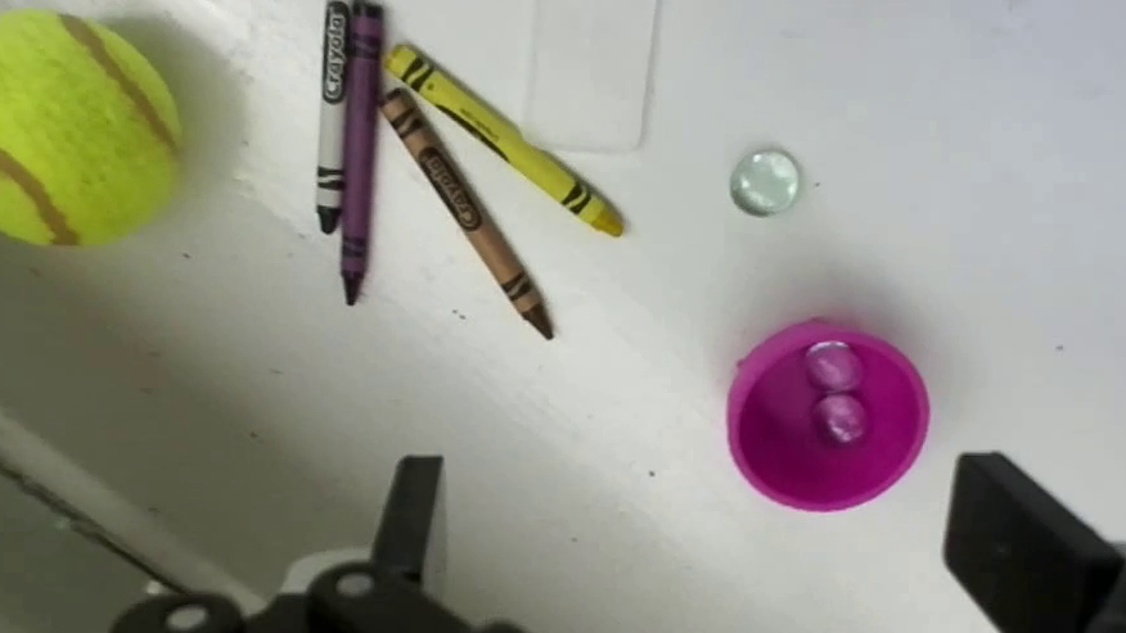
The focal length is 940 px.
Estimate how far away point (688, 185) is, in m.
0.29
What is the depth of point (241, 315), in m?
0.32
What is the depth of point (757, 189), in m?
0.29
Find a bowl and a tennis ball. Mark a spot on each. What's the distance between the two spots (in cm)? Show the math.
Bowl: pixel (782, 428), depth: about 31.4 cm
Tennis ball: pixel (54, 129), depth: about 24.3 cm
Difference in the image plane: about 22.3 cm
Depth difference = 31.4 - 24.3 = 7.1 cm
Straight-line distance = sqrt(difference in the image plane^2 + depth difference^2) = sqrt(22.3^2 + 7.1^2) = 23.4 cm
